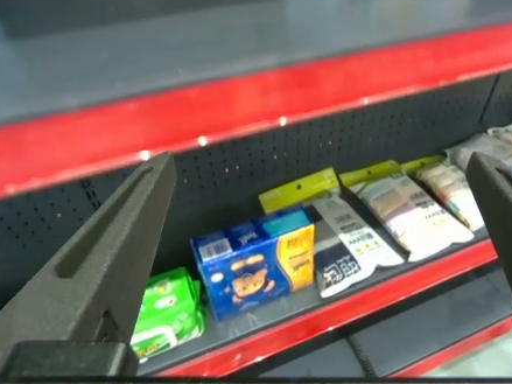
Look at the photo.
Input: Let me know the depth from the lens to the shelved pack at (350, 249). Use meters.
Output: About 0.620 meters.
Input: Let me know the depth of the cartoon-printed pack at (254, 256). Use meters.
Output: About 0.505 meters.
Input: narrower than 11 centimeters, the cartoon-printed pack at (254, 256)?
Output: No.
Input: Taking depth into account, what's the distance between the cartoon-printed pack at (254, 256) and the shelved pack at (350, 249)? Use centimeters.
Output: About 18.4 centimeters.
